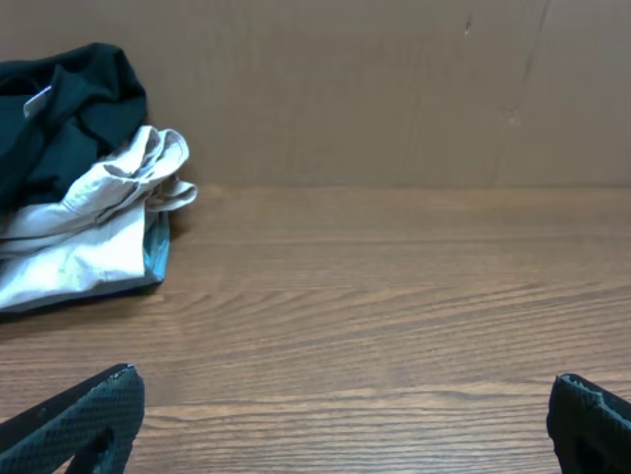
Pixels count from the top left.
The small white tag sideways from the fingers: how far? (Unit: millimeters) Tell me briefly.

244 mm left or so.

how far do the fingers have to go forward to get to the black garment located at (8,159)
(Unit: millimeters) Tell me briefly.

About 208 mm.

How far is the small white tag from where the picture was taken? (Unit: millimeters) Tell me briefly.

Roughly 327 mm from the viewpoint.

